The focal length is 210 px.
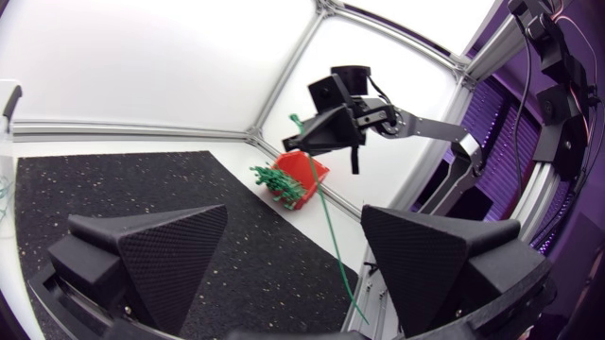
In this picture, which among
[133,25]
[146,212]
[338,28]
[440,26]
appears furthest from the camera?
[338,28]

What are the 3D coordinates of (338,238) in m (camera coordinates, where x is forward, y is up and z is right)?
(0.622, -0.264, 0.141)

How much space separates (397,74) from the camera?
2.540ft

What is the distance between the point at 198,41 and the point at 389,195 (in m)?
0.893

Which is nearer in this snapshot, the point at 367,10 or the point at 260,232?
the point at 260,232

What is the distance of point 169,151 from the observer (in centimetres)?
53.3

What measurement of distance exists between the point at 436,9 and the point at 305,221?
804mm

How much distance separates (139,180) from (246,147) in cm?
58.7

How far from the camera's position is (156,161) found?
0.458 metres

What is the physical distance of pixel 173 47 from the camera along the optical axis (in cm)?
48.2

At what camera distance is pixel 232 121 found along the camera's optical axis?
88.7 cm

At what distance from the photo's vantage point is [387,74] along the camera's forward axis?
2.602 ft

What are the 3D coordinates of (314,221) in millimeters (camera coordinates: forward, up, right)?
(651, -213, 66)

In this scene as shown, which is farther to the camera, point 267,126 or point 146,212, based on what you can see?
point 267,126

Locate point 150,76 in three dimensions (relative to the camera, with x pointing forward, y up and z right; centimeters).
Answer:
(47.5, 21.5, -39.9)

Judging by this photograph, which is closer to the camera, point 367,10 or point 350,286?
point 350,286

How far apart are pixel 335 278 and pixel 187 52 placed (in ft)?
2.369

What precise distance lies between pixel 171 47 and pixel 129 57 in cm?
13.1

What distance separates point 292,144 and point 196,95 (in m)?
0.509

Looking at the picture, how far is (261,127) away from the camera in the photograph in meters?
1.033

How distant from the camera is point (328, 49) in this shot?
888 mm

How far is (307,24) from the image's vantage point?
88.6cm

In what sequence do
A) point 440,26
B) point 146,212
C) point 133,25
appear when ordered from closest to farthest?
point 146,212, point 133,25, point 440,26
